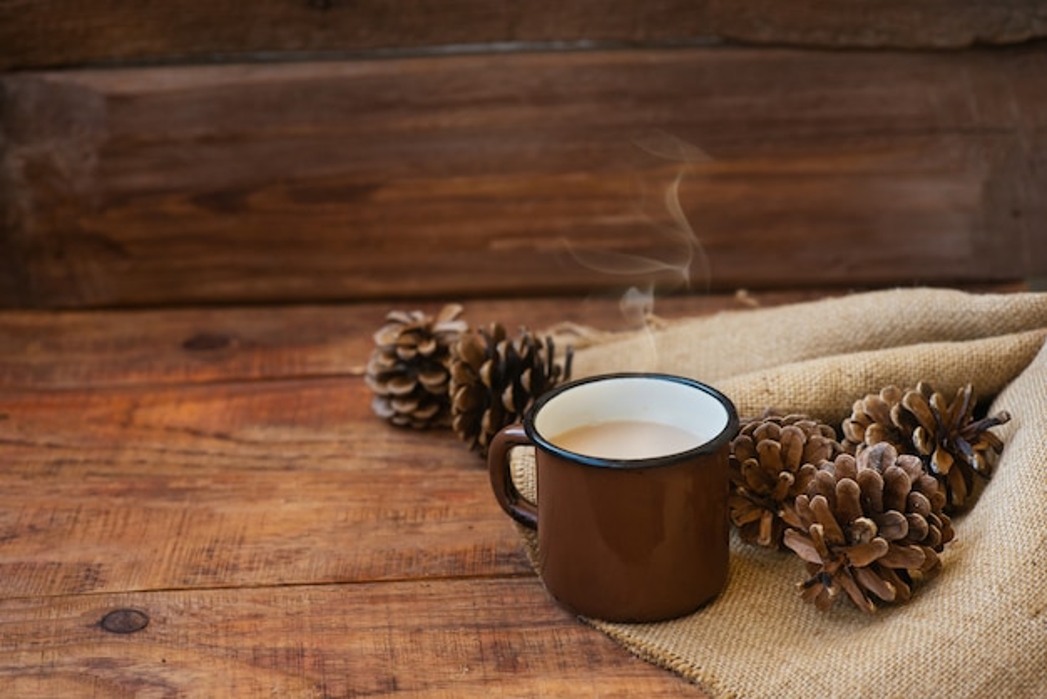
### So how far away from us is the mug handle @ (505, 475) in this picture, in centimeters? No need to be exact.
83 centimeters

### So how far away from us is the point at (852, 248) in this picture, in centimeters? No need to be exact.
113 centimeters

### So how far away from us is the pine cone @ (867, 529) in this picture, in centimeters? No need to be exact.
77 centimeters

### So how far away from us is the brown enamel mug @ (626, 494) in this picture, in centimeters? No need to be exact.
77 centimeters

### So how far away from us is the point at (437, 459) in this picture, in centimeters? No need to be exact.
94 centimeters

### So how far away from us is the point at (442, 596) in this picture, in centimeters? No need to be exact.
82 centimeters

